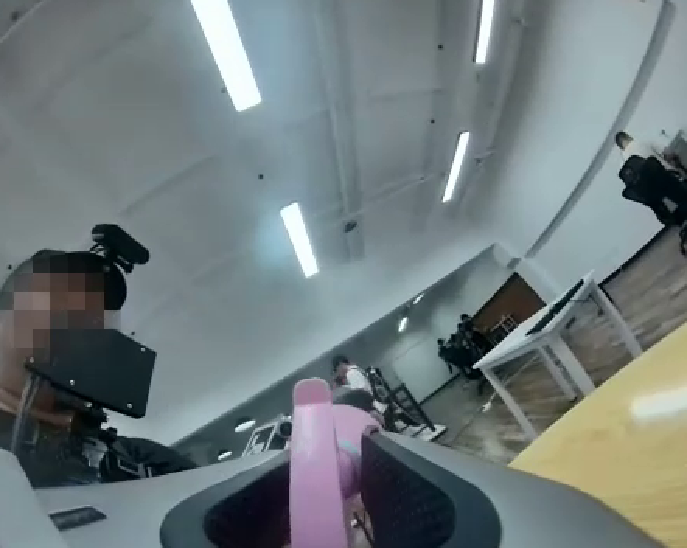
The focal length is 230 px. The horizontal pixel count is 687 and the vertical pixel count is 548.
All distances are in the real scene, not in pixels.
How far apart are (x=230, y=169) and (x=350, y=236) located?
2367 mm

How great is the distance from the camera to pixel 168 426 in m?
3.433

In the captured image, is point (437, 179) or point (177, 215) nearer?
point (177, 215)

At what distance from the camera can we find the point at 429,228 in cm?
562.4

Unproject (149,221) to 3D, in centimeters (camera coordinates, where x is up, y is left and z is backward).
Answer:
(74.7, 236.4, -241.6)

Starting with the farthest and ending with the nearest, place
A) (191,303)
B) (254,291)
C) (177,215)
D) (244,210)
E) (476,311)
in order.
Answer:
(476,311)
(254,291)
(191,303)
(244,210)
(177,215)

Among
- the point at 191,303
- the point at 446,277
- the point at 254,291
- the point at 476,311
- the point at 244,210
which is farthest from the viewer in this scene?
the point at 476,311

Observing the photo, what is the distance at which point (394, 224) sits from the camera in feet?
16.178

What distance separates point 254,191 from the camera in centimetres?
306.0

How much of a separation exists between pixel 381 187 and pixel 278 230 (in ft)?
6.260

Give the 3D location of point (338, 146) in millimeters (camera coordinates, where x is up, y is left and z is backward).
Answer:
(1710, 59, -3045)

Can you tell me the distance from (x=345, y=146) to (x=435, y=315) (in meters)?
5.573

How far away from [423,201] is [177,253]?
4.592 m

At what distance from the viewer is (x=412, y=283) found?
4917 millimetres

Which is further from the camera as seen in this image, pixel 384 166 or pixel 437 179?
pixel 437 179

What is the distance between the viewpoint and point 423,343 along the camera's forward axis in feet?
21.873

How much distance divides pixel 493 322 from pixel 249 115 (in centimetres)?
717.2

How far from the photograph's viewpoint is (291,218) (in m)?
2.637

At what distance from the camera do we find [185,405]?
368.2 cm

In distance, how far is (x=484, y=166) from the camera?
4.629 m

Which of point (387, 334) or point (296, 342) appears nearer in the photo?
point (296, 342)

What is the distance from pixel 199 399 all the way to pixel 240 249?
3.166 meters

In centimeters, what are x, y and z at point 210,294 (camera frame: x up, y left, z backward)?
(-29.8, 232.3, -375.5)
